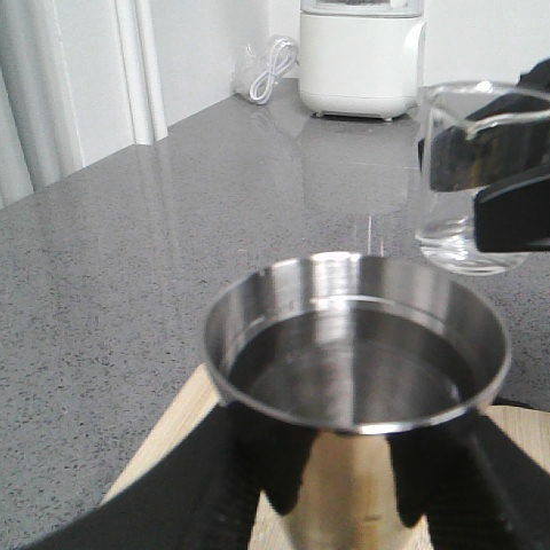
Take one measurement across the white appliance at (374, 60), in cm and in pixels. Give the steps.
Actual span ~ 20.5 cm
Opposite edges: (299, 60), (422, 60)
Span in pixels = 422 - 299 = 123 px
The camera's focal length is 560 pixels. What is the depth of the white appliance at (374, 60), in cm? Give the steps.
Depth = focal length * actual span / span in pixels = 560 * 20.5 / 123 = 93.3 cm
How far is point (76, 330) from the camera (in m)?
0.397
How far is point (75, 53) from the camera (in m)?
0.669
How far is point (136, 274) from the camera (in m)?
0.469
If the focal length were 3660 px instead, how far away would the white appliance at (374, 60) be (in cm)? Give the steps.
Depth = focal length * actual span / span in pixels = 3660 * 20.5 / 123 = 610.0 cm
